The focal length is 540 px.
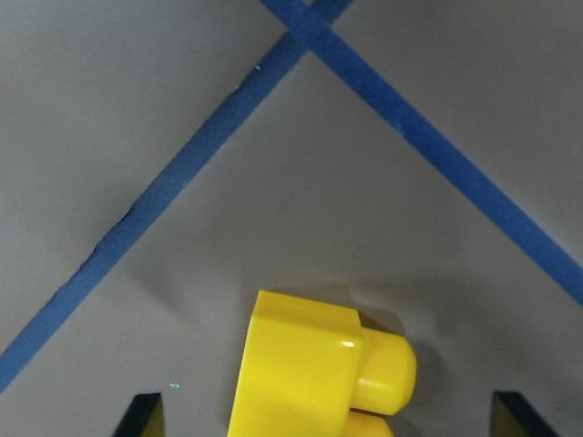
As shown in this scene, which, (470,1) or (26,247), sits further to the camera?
(26,247)

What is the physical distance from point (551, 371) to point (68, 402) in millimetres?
181

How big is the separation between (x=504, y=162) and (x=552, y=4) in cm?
5.4

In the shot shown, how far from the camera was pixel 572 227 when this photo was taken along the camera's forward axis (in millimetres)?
188

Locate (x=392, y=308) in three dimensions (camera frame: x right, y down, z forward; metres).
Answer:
(0.037, 0.032, 0.195)

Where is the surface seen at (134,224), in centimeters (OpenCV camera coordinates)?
(-5.7, 0.2, 19.5)

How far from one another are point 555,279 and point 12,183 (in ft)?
0.652

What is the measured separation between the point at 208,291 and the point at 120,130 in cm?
6.6

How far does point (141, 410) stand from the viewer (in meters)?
0.134

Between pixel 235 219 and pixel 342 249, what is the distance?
0.040 meters

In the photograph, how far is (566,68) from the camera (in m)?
0.180

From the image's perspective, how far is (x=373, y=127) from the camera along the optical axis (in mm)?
186

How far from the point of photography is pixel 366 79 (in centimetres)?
18.3

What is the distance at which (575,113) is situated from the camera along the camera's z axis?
0.596 ft

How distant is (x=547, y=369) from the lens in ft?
0.641

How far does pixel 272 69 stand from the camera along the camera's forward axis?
0.184m

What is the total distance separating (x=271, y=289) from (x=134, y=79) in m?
0.089

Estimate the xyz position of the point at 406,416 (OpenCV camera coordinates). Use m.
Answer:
(0.043, 0.074, 0.201)

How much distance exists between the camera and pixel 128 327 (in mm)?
201
